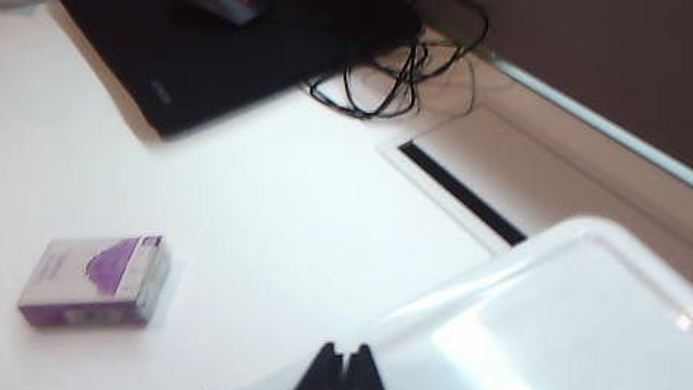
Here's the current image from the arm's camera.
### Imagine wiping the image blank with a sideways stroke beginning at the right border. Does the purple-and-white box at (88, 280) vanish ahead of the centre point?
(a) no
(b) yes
a

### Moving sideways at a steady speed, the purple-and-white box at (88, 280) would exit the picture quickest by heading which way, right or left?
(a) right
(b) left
b

